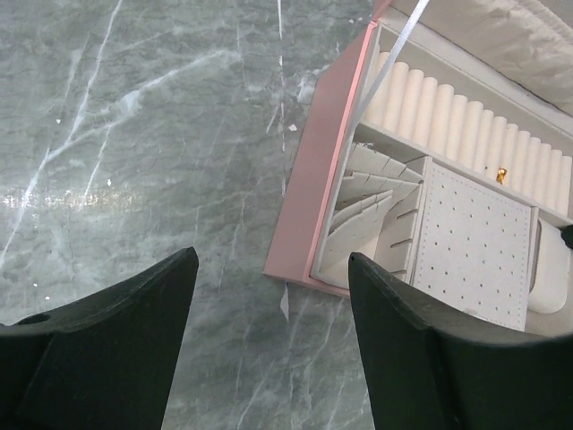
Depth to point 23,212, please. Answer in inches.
roughly 8.5 in

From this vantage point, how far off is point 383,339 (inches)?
roughly 3.8 in

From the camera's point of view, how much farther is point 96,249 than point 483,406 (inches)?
roughly 6.8 in

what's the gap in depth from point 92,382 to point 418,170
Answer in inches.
roughly 6.4 in

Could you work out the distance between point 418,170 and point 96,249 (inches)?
roughly 8.6 in

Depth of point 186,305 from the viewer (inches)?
roughly 5.4 in

